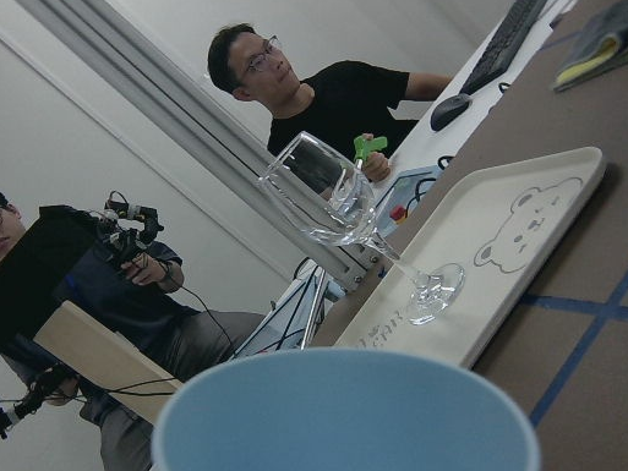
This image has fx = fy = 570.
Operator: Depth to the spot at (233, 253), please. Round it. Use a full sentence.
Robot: The spot at (233, 253) sits 266cm from the camera.
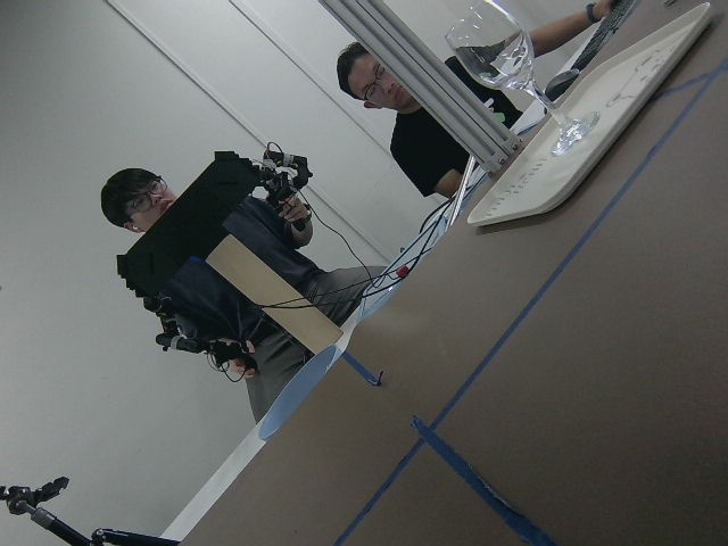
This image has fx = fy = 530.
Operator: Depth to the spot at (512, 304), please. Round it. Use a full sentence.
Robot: The spot at (512, 304) sits 45cm from the camera.
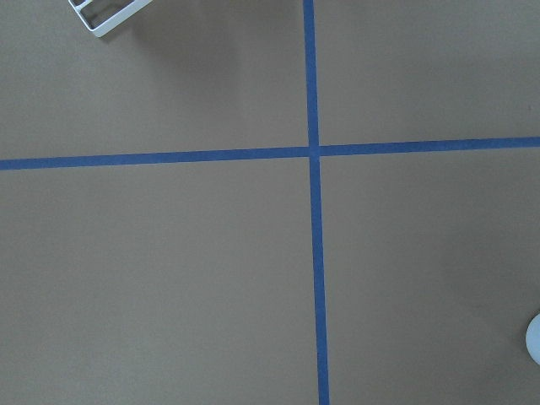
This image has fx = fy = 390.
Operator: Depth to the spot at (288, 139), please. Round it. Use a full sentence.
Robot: The spot at (288, 139) sits 38cm from the camera.
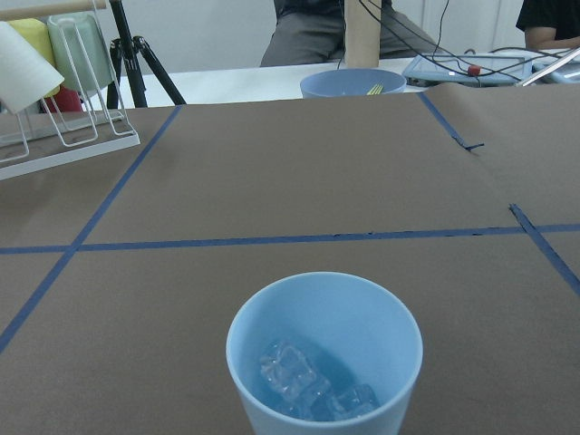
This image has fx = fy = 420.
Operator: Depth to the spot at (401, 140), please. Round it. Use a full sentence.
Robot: The spot at (401, 140) sits 53cm from the camera.
